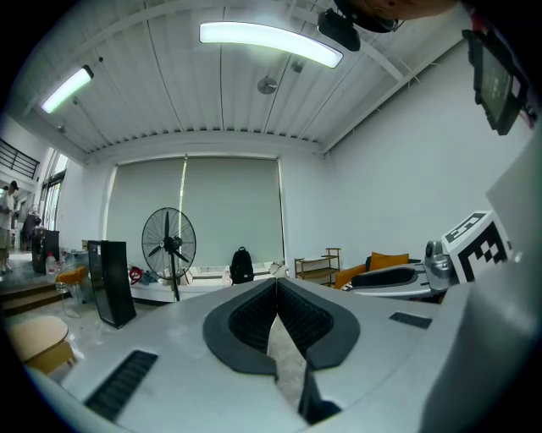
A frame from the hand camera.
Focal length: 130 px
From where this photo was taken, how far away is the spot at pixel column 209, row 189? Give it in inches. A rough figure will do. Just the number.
75
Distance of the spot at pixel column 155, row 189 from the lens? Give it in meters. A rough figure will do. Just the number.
1.64
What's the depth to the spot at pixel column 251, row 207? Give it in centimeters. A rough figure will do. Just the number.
204
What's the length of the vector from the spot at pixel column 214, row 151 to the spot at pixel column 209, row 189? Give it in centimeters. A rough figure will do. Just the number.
65
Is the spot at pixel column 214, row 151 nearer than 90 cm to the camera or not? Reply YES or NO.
NO
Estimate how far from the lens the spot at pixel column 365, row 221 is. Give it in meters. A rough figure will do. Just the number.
1.67
